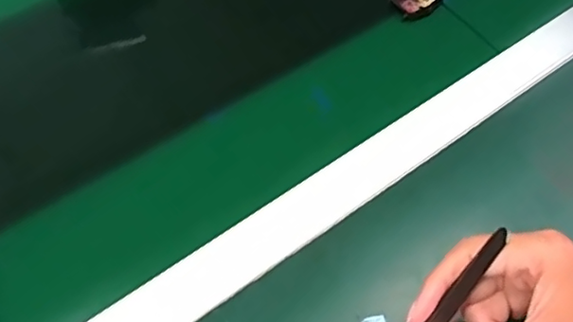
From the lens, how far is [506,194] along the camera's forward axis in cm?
41.2

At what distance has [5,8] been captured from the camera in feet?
3.172

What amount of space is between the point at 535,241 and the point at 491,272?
2.9 centimetres

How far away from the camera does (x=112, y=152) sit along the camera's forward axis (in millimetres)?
1102

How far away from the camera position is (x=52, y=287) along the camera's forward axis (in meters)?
0.472

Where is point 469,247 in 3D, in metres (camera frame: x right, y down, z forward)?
(0.100, 0.047, 0.318)

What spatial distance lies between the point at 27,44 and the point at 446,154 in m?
0.793

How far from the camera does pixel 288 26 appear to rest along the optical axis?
89.6cm

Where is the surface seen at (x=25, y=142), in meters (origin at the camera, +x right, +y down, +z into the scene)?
(-0.388, -0.037, 1.011)

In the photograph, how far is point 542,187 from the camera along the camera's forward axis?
0.409 metres

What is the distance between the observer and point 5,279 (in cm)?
45.8

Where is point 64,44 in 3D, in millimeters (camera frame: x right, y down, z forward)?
(-351, -195, 1038)

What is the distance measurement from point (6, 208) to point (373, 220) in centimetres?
73.3

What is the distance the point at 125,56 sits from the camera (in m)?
1.087

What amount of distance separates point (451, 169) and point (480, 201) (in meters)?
0.030

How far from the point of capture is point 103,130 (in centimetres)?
109.3

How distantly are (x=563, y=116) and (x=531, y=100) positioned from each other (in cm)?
2.7
